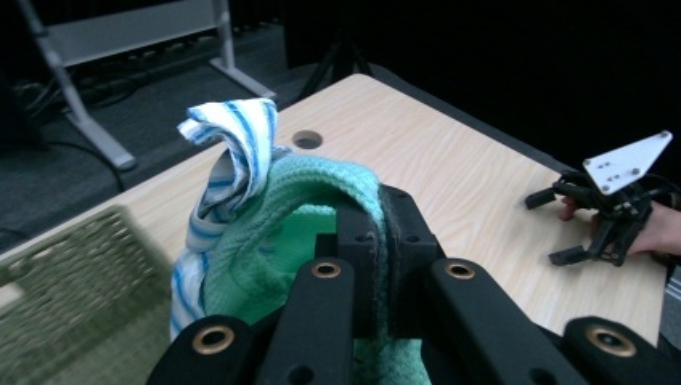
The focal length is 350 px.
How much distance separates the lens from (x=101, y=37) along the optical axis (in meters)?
1.38

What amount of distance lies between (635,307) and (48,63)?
1775 mm

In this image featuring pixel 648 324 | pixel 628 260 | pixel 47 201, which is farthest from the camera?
pixel 47 201

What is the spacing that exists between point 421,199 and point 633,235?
0.25 m

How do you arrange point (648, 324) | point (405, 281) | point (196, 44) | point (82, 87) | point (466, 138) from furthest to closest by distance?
point (196, 44) → point (82, 87) → point (466, 138) → point (648, 324) → point (405, 281)

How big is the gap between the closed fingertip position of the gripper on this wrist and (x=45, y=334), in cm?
35.7

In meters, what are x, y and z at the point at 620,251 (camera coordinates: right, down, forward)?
(0.324, 0.068, 0.400)

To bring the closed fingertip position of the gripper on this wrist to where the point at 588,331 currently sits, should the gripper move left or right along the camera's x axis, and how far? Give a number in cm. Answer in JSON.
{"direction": "right", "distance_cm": 3.1}

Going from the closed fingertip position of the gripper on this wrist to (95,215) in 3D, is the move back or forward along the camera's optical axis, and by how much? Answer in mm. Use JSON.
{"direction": "forward", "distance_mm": 171}

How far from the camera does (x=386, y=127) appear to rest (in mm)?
616

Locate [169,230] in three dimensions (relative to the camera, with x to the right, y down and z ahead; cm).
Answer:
(-20.7, 4.5, 41.9)

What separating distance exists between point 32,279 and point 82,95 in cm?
177.5

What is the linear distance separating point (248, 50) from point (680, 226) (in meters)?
2.17

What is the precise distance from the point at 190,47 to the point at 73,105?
851 millimetres

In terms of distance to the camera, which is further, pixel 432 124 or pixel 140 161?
pixel 140 161

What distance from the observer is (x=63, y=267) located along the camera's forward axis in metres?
0.28

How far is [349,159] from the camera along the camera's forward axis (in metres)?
0.55

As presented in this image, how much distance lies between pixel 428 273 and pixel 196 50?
2324 mm

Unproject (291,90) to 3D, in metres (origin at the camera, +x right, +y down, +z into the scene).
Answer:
(-0.267, -0.555, 1.892)

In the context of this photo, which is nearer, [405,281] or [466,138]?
[405,281]

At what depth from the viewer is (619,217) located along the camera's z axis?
0.42 m

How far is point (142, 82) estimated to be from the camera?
177.3 cm

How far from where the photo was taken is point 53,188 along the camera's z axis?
1266mm

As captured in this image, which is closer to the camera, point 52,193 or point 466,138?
point 466,138

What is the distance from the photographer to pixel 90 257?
0.30m

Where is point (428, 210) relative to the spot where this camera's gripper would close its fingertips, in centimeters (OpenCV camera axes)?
(11.4, 1.8, 37.9)

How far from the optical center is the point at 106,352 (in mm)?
317
